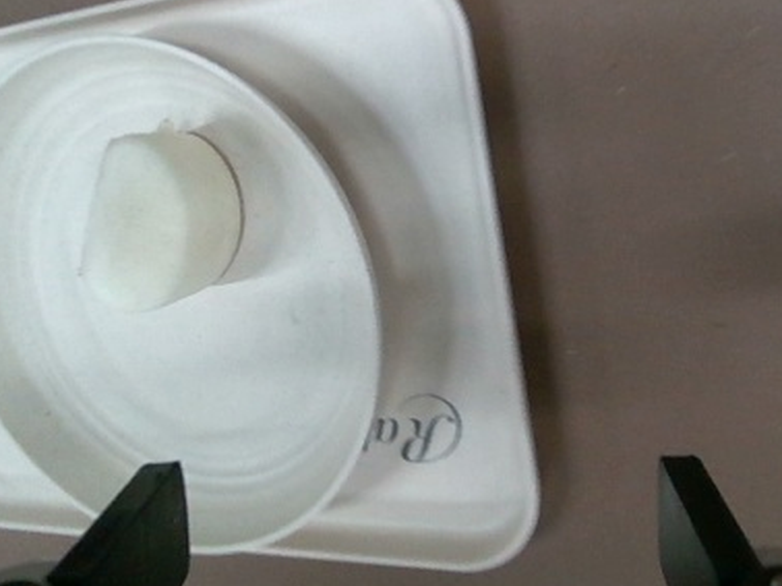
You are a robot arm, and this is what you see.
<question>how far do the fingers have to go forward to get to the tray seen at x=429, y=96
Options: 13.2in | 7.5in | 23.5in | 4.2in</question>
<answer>4.2in</answer>
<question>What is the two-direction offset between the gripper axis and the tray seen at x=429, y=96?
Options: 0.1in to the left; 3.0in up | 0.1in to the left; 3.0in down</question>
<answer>0.1in to the left; 3.0in up</answer>
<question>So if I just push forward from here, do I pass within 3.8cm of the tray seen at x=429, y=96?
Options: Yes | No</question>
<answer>No</answer>
